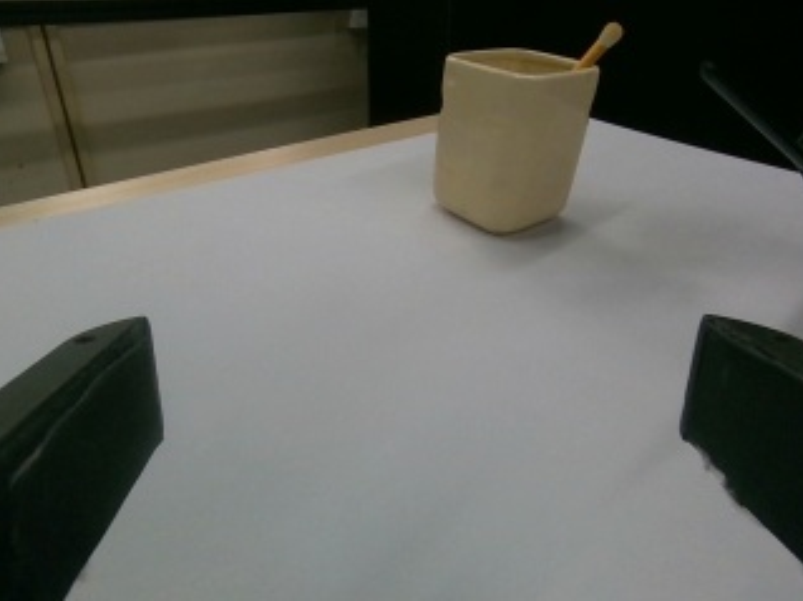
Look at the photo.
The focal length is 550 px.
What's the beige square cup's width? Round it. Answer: 10 cm
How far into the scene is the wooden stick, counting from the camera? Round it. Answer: 35 cm
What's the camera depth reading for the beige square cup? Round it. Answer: 33 cm
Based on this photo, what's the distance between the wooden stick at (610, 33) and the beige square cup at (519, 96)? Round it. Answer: 8 cm
